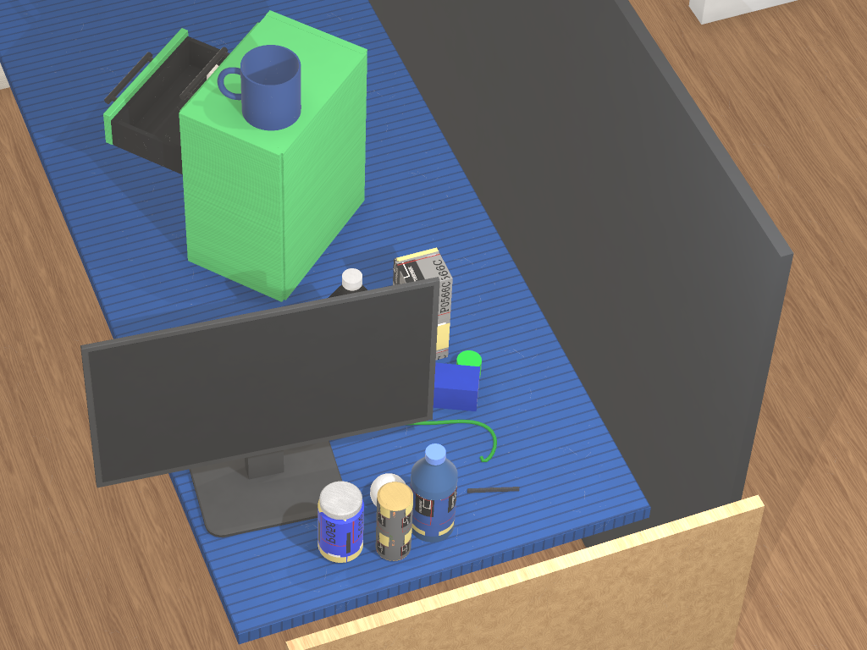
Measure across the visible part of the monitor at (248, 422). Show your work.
Actual span ≈ 51.6 cm
Opposite edges: (92, 452), (433, 387)
Span in pixels = √((433 − 92)² + (452 − 387)²) = 347 px
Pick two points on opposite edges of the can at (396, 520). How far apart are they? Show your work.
Actual span ≈ 5.2 cm
Opposite edges: (376, 520), (411, 521)
Span in pixels = √((411 − 376)² + (521 − 520)²) = 35 px
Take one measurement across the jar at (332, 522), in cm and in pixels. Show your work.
Actual span ≈ 6.6 cm
Opposite edges: (317, 522), (362, 522)
Span in pixels = 362 − 317 = 45 px
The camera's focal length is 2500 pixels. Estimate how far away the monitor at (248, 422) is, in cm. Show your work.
Distance from the camera = focal length × actual span / span in pixels = 2500 × 51.6 / 347 = 371.8 cm
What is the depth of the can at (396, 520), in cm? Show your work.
Distance from the camera = focal length × actual span / span in pixels = 2500 × 5.2 / 35 = 371.4 cm
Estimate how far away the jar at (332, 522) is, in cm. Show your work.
Distance from the camera = focal length × actual span / span in pixels = 2500 × 6.6 / 45 = 366.7 cm
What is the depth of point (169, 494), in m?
4.676
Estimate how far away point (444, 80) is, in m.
4.688
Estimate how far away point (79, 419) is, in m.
4.785
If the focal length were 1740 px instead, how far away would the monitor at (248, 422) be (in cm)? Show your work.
Distance from the camera = focal length × actual span / span in pixels = 1740 × 51.6 / 347 = 258.7 cm
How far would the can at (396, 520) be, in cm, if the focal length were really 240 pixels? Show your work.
Distance from the camera = focal length × actual span / span in pixels = 240 × 5.2 / 35 = 35.7 cm
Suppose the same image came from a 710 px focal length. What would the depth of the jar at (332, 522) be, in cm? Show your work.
Distance from the camera = focal length × actual span / span in pixels = 710 × 6.6 / 45 = 104.1 cm
